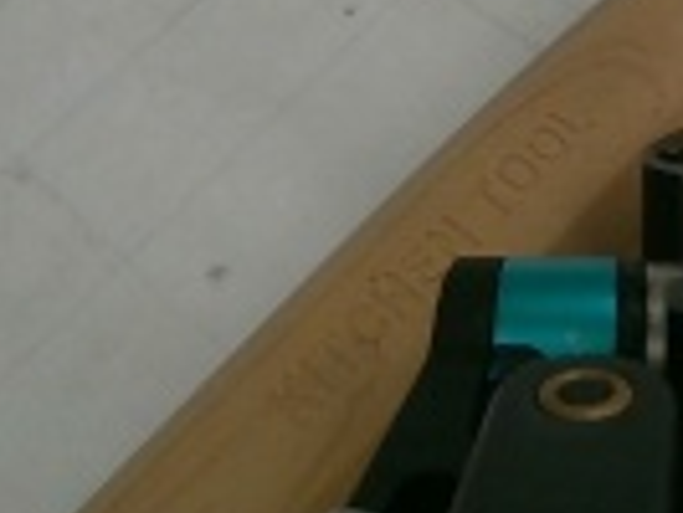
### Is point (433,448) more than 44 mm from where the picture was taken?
yes

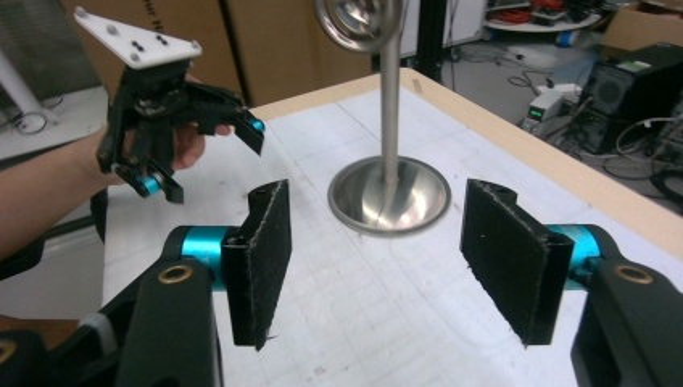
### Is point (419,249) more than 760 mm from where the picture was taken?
no

